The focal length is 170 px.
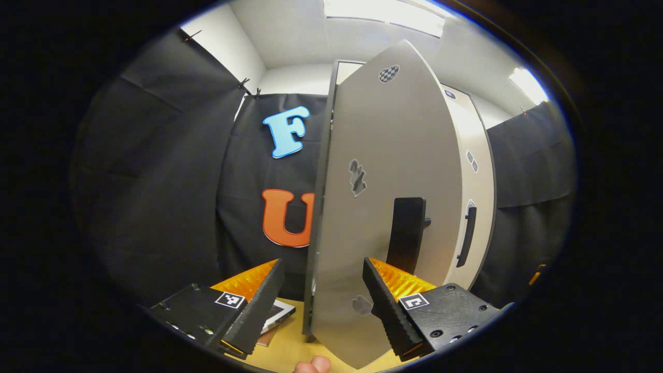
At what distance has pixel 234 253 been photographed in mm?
771

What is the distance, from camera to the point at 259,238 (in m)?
0.806

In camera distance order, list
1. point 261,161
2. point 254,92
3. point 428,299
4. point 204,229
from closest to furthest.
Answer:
point 428,299, point 204,229, point 261,161, point 254,92

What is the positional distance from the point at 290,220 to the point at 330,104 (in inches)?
27.39

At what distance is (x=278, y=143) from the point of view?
37.48 inches

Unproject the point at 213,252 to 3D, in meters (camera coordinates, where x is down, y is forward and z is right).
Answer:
(0.409, 0.684, -0.657)

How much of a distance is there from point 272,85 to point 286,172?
127.8cm

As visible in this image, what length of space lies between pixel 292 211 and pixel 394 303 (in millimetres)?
854

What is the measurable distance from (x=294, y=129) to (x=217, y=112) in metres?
0.519

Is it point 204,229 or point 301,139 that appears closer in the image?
point 204,229

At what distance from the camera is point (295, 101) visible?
3.399 feet

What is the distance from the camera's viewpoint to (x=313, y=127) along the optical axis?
39.68 inches

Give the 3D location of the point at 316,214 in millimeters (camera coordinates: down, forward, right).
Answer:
(66, 359, -32)

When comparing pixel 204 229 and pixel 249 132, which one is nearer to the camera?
pixel 204 229

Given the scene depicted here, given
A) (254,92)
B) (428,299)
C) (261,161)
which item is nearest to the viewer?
(428,299)

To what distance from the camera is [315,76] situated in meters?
1.387

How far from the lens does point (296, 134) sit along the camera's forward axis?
988 mm

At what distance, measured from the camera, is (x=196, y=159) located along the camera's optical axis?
622mm

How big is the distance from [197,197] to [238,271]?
53.6 centimetres

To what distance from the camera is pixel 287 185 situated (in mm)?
911

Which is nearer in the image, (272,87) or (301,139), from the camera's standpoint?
(301,139)

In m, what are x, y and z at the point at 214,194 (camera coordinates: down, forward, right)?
(0.041, 0.745, -0.640)

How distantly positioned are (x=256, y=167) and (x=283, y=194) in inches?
9.62
